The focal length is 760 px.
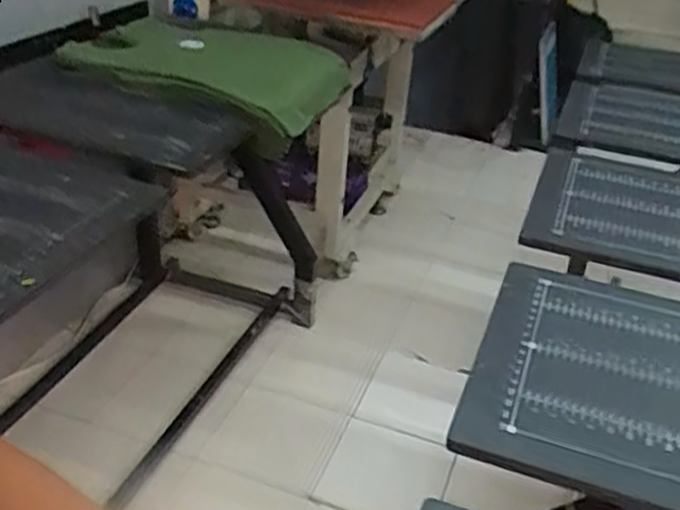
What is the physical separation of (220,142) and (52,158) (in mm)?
294

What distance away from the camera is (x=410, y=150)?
2950 millimetres

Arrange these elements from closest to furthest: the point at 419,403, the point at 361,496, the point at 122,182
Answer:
the point at 122,182 → the point at 361,496 → the point at 419,403

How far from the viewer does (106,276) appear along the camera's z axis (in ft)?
7.00

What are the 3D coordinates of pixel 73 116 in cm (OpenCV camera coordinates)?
(-48.2, -25.1, 136.1)

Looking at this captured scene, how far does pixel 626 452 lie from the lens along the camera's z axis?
2.568ft

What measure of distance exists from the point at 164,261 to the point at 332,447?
0.87 metres

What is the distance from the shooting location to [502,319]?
0.95 meters

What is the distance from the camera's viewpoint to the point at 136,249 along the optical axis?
222.1 centimetres

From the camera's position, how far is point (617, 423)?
0.81 metres

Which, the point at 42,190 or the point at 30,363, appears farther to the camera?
the point at 30,363

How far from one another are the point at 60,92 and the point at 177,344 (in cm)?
85.2

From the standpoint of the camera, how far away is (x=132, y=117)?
1.37 m

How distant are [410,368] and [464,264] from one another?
0.66 m

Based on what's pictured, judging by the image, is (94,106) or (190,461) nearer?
(94,106)

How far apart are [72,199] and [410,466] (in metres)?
1.02

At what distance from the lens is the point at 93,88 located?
4.734 ft

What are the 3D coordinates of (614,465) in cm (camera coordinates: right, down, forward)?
(27.9, 21.4, 77.1)

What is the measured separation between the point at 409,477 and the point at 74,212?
1006 millimetres

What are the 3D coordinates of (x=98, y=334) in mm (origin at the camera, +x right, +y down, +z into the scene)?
(-676, 223, 2113)

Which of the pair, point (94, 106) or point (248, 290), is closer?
point (94, 106)

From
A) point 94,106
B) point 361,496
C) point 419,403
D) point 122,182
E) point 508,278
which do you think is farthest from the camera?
point 419,403

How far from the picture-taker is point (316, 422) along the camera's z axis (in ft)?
6.00
